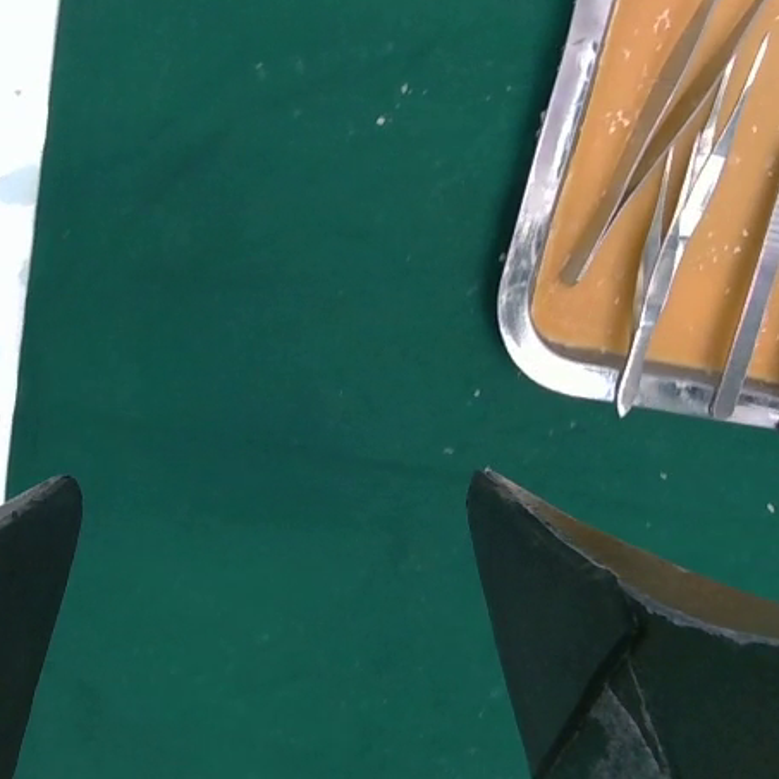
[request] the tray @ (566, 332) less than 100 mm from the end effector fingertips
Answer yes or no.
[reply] no
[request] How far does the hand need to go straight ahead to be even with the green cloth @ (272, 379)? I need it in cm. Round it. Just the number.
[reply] 9
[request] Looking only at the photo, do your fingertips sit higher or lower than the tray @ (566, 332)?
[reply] lower
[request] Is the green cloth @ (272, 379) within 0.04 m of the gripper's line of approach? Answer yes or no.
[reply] no
